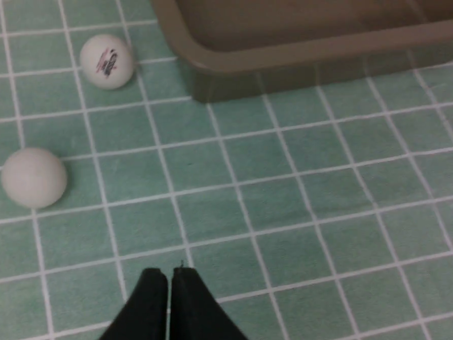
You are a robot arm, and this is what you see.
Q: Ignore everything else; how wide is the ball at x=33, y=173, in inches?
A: My estimate is 1.6 in.
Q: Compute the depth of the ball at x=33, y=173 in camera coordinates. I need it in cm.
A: Estimated at 28.9 cm.
